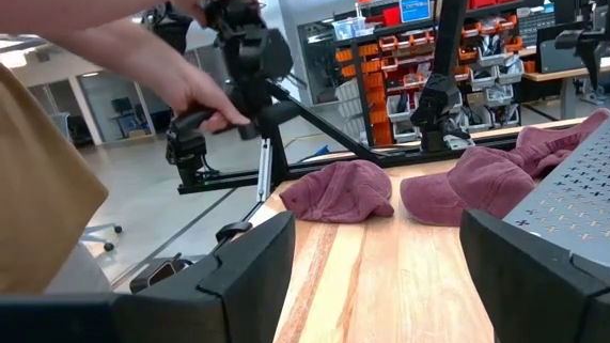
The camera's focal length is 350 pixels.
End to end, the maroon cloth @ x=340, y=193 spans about 192 millimeters.
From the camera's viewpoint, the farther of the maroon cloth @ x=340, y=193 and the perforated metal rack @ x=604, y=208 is the maroon cloth.
